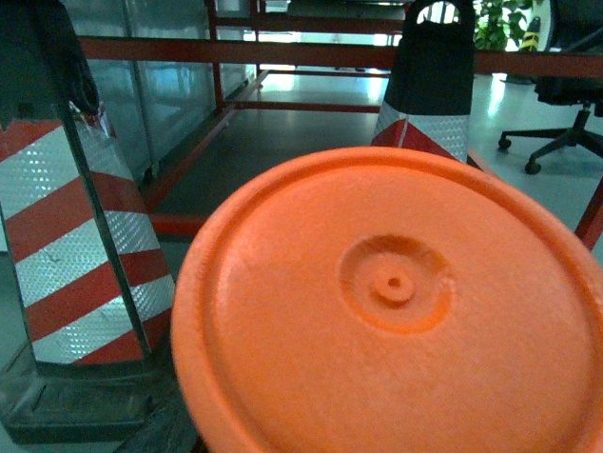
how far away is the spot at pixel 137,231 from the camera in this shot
Around 0.65 m.

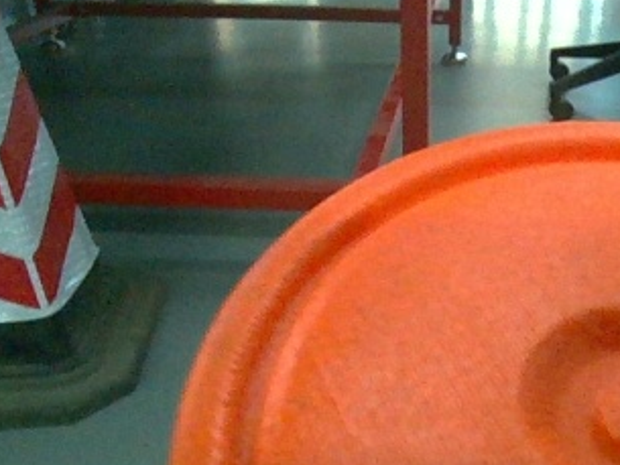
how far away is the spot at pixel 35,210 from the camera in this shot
Around 1.10 m.

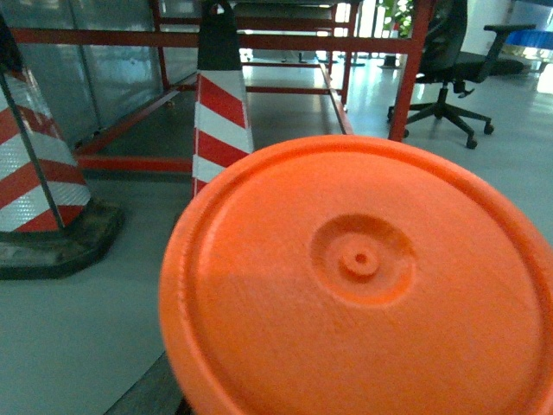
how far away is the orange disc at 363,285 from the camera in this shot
Around 0.08 m.

